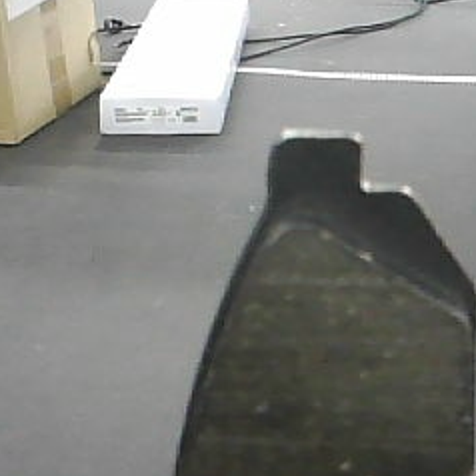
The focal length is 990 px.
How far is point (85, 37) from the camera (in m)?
1.23
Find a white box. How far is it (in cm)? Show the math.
Pixel: (173, 83)
Edges: (121, 63), (237, 63)
Apparent size = 237 - 121 = 116 px
Physical size ≈ 14.1 cm
Distance = focal length * physical size / apparent size = 990 * 14.1 / 116 = 120.3 cm
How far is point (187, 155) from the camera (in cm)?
106.8
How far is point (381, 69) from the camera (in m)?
1.36
